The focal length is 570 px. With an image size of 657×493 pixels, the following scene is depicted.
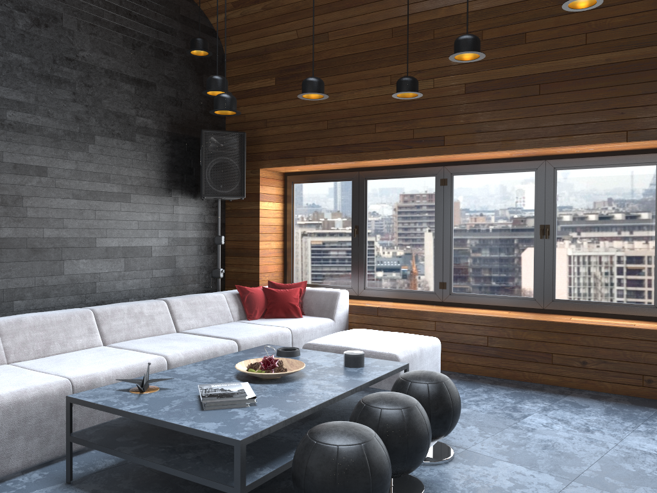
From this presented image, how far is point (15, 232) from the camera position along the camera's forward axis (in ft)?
14.8

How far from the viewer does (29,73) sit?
15.0 ft

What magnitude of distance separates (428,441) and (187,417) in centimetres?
110

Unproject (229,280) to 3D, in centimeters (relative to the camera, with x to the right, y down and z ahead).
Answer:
(-114, 40, 654)

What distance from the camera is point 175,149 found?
19.4ft

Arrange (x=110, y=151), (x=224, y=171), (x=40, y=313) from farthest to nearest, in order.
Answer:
1. (x=224, y=171)
2. (x=110, y=151)
3. (x=40, y=313)

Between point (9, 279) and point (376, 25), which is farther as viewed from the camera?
point (376, 25)

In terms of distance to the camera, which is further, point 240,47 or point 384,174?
point 240,47

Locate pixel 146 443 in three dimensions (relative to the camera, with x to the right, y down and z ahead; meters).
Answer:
(-0.86, 0.94, 2.69)

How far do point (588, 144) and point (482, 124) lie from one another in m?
0.89

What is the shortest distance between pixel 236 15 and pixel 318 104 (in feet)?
4.49

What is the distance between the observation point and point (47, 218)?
15.5ft

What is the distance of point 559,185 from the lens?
5.09m

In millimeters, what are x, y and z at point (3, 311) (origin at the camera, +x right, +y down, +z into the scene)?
(-2531, 516, 4431)

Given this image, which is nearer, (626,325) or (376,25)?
(626,325)

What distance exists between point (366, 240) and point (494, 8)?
2.54 metres

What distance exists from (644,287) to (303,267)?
345 centimetres

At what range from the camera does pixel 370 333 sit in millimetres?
4451

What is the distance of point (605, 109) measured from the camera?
14.6ft

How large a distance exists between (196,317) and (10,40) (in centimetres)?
263

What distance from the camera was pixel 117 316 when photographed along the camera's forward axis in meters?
4.21

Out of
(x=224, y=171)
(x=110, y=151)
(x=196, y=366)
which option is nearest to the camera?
(x=196, y=366)

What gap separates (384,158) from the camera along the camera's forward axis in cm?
548
